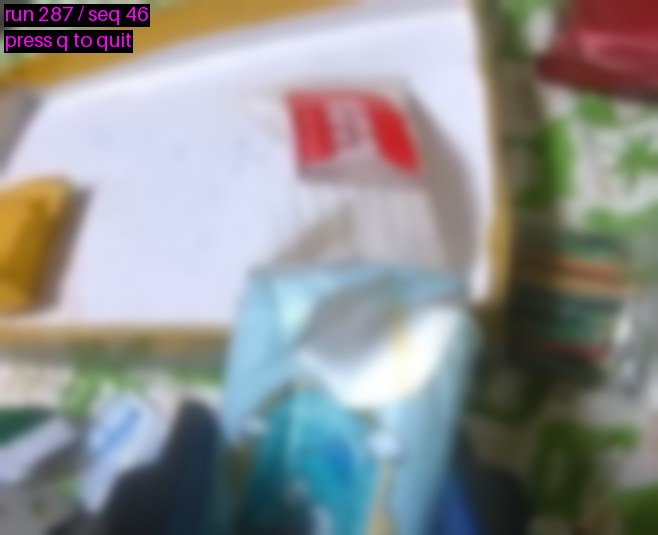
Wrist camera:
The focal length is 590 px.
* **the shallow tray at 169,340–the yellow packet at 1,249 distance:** 12.7 centimetres
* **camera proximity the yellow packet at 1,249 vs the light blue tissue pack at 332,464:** The light blue tissue pack
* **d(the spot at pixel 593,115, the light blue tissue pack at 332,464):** 17.9 centimetres
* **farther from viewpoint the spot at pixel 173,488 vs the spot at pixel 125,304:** The spot at pixel 125,304
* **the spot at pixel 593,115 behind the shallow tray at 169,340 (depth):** 3.8 centimetres
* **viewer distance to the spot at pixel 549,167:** 20.6 centimetres
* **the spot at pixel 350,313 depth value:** 10.9 centimetres
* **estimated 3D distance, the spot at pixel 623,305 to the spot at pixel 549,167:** 7.0 centimetres
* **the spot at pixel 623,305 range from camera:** 15.6 centimetres
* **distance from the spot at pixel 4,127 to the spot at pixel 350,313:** 32.2 centimetres
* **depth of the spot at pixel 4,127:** 33.1 centimetres
